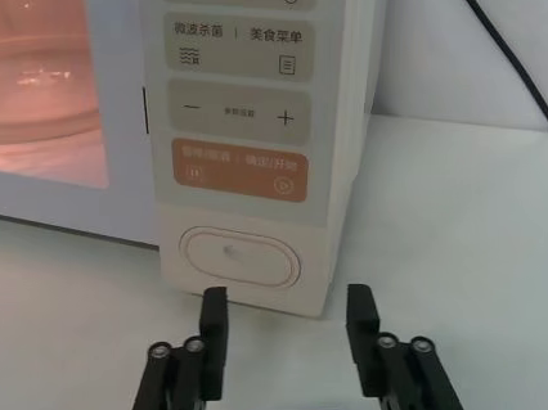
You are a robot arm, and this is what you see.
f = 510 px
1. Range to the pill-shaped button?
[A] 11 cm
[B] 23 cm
B
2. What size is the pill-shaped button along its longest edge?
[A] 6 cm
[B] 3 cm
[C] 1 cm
A
